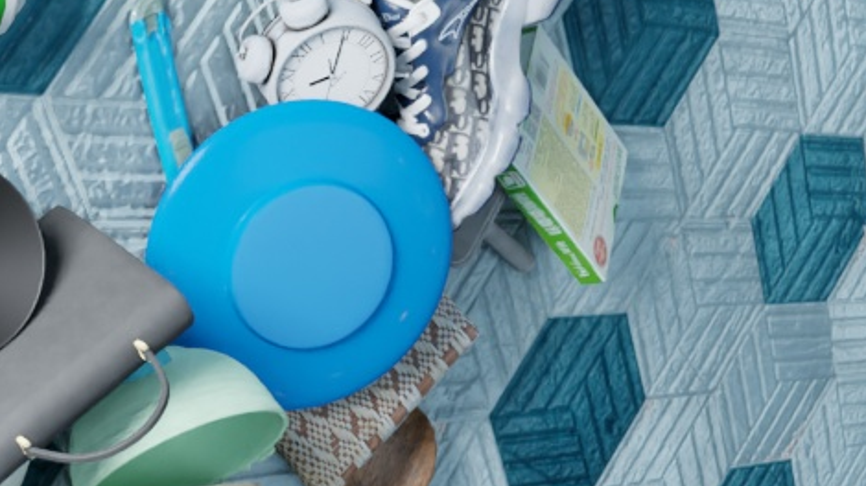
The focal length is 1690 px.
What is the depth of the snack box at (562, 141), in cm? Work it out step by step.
Endpoints: (525, 30), (599, 282)
Real span ≈ 20.5 cm
Span in the image = √((599 - 525)² + (282 - 30)²) = 263 px
Distance = focal length × real span / span in the image = 1690 × 20.5 / 263 = 131.7 cm
